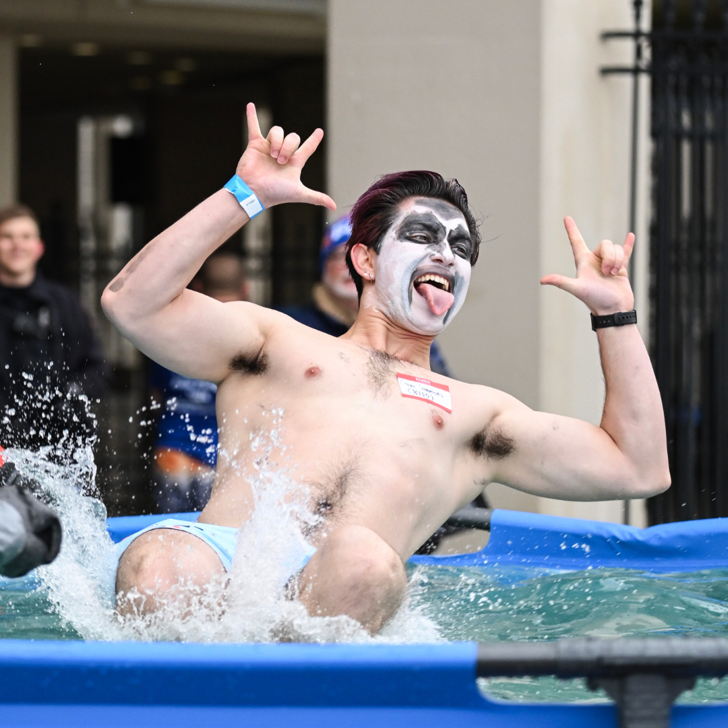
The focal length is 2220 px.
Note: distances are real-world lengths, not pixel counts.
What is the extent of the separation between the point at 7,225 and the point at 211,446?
162 centimetres

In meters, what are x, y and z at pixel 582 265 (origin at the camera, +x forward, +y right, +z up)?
(5.74, 0.57, 0.25)

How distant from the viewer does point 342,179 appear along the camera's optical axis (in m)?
11.3

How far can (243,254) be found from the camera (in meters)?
17.5

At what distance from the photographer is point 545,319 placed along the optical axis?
1052cm

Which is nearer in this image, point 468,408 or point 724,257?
point 468,408

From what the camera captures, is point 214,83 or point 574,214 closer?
point 574,214

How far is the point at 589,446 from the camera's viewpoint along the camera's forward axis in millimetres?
5621

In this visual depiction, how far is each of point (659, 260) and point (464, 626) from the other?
611 cm

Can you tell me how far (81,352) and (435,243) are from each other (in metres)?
3.97

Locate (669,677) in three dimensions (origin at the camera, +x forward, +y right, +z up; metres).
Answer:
(3.51, 0.48, -0.50)

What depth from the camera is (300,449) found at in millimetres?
5078

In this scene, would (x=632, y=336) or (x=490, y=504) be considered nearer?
(x=632, y=336)

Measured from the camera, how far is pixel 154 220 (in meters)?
27.4

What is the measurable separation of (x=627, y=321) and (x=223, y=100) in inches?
777

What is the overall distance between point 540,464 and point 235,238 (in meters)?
15.6

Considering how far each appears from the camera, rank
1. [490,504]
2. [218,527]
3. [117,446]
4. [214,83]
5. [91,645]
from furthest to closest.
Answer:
[214,83] → [117,446] → [490,504] → [218,527] → [91,645]

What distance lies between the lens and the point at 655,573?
6.89 meters

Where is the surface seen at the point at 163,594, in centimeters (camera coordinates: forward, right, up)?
(450, -41, -47)

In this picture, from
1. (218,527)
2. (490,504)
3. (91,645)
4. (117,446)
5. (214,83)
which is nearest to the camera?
(91,645)

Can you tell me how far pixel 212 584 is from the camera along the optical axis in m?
4.63

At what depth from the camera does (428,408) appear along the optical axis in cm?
541

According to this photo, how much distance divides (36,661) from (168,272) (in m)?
1.50
